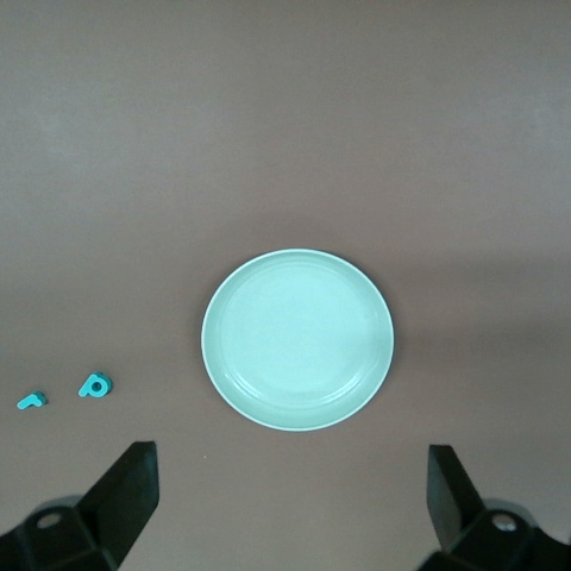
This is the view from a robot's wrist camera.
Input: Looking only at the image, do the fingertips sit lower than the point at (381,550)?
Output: No.
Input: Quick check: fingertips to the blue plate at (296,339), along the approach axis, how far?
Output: About 0.337 meters.
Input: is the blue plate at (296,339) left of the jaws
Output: yes
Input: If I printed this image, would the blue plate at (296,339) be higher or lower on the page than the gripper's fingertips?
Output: Higher.
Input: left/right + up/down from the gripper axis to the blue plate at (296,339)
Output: Left by 0.020 meters and down by 0.036 meters.
